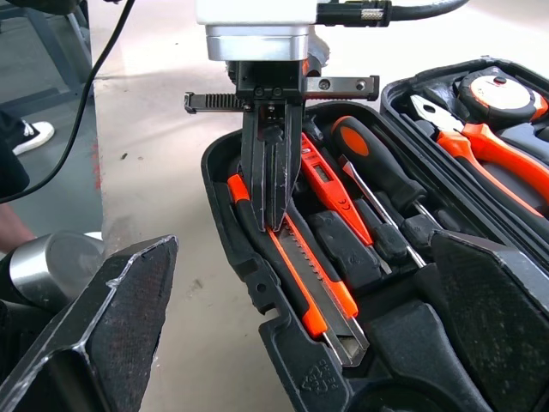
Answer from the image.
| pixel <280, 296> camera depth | 16.9 centimetres |
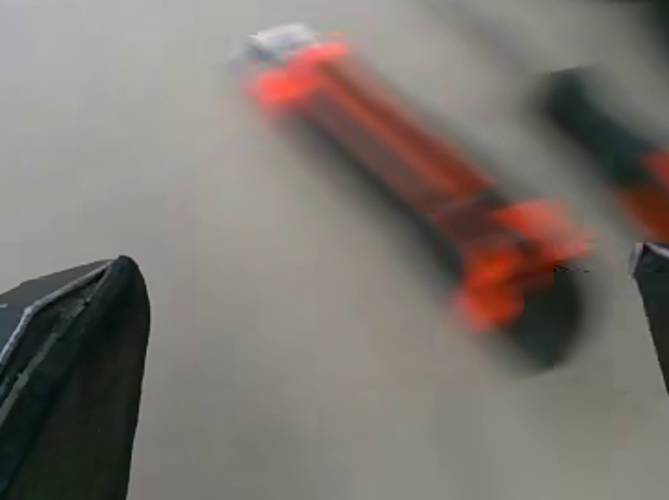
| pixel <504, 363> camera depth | 19.4 centimetres |
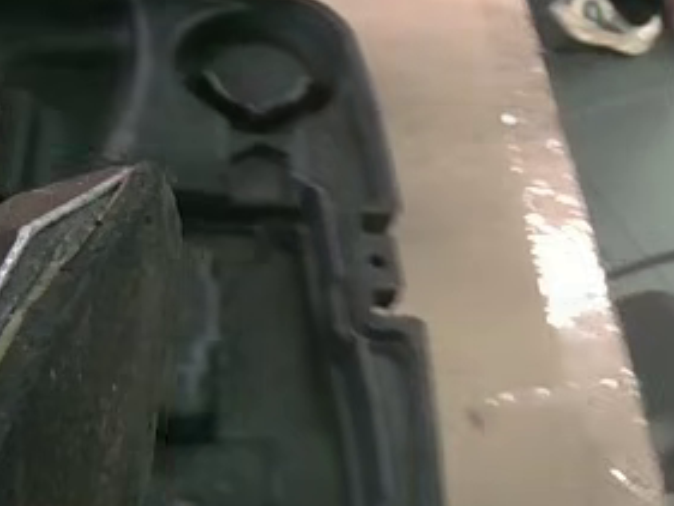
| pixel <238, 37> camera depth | 32.3 centimetres |
